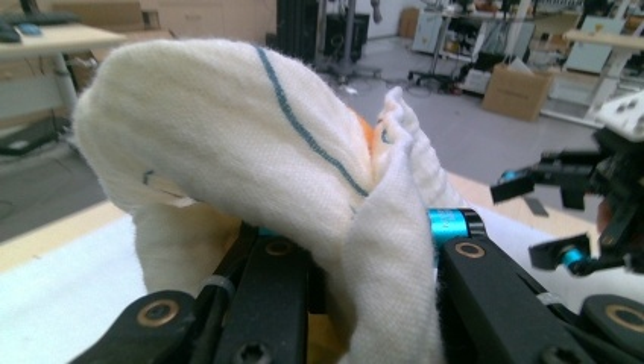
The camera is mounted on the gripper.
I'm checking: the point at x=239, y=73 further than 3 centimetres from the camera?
Yes.

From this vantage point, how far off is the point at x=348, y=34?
335.7 centimetres.

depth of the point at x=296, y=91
It's about 7.7 centimetres away.

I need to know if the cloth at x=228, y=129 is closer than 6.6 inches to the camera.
Yes.

